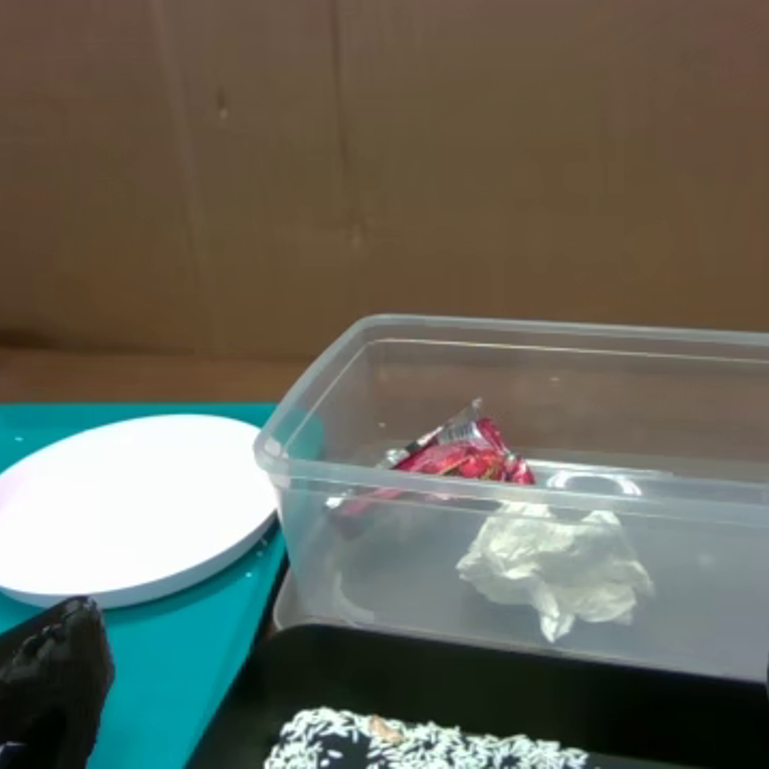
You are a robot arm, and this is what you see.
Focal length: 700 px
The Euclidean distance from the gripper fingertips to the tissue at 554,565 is 21.2 cm.
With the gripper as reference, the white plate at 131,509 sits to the left.
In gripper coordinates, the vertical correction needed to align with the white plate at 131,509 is 17.9 cm down.
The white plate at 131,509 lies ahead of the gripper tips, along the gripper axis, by 28.4 cm.
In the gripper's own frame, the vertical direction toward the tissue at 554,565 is down.
